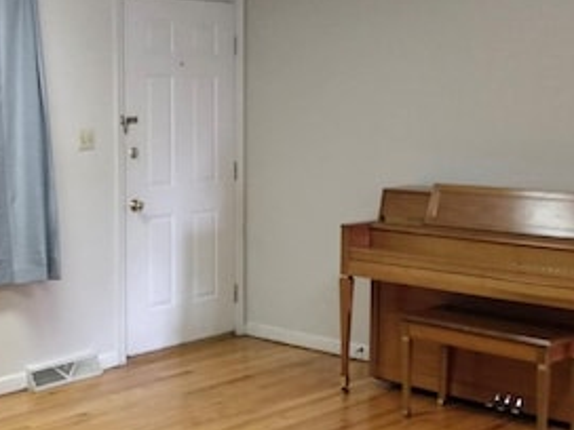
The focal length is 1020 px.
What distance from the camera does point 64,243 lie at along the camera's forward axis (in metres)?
4.94

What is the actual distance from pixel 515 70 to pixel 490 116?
0.80 feet

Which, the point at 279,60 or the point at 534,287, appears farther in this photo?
the point at 279,60

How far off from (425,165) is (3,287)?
7.02 ft

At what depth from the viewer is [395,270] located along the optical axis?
4.64 metres

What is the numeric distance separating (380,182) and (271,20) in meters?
1.14

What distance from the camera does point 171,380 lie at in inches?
197

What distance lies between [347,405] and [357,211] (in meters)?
1.16

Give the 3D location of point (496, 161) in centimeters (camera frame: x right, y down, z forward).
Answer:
(97, -25, 491)

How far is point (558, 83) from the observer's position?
15.4ft

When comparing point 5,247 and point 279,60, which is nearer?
point 5,247

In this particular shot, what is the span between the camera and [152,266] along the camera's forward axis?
546cm

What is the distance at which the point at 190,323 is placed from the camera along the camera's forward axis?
573cm

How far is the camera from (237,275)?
5.95 meters

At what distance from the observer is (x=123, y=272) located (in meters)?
5.28

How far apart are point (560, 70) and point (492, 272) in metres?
1.01

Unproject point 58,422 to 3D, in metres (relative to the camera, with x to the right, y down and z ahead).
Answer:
(-0.98, 0.89, 4.33)

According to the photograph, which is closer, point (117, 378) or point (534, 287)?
point (534, 287)

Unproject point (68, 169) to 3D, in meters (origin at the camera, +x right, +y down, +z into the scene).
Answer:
(-1.07, -0.22, 4.92)

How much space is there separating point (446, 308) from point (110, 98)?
1.93 metres

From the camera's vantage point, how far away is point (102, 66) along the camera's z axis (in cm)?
504
